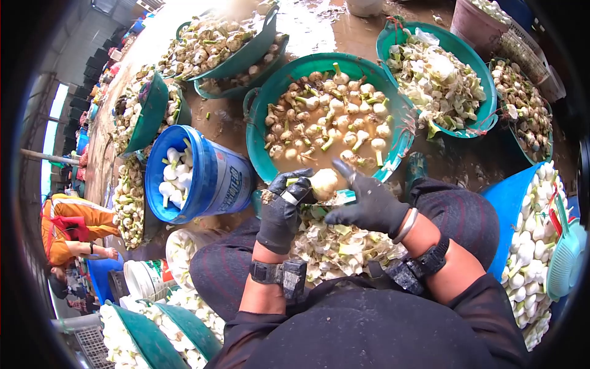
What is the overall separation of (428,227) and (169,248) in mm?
875

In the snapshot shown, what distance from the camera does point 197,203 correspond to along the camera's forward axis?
1.597 feet

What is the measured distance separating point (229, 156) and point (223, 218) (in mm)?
347

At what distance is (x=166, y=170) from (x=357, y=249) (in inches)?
27.56

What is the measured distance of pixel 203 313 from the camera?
0.59 meters

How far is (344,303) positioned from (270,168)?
1.657 feet

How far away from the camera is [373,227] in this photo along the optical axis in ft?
0.81

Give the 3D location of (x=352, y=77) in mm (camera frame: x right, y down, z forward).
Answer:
(188, -416, 646)

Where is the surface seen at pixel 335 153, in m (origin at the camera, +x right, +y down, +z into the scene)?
(0.102, -0.101, 0.619)

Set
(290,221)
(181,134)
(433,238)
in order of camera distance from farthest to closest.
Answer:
(181,134) > (290,221) > (433,238)

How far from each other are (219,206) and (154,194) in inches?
10.76

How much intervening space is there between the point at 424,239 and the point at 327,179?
171 millimetres

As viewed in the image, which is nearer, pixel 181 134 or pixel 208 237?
pixel 181 134

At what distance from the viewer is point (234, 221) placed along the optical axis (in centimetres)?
82.1

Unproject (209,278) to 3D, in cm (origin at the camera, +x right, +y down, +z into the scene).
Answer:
(-19.8, 19.7, 32.0)

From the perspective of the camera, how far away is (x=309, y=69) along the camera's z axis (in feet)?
2.19

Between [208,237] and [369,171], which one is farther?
[208,237]

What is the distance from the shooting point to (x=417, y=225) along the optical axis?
0.707ft

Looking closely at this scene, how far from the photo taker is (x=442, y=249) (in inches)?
7.68

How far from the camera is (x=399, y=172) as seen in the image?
65.2 cm

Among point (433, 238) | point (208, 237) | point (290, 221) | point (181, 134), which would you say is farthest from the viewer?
point (208, 237)

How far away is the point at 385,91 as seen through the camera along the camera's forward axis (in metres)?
0.58

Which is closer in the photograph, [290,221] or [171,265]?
[290,221]
